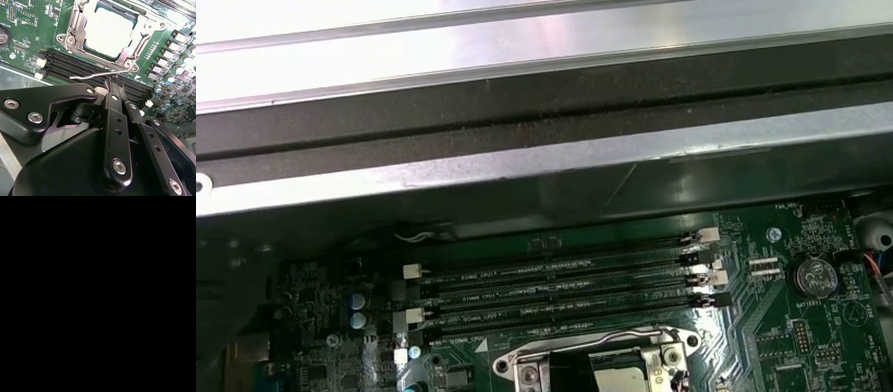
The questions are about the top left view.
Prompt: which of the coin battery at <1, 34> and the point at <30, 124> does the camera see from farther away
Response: the coin battery at <1, 34>

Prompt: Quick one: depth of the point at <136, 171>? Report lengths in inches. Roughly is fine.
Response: 3 inches

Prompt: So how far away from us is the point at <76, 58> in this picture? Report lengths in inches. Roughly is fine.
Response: 8 inches

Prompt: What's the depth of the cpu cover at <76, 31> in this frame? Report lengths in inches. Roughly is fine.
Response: 7 inches

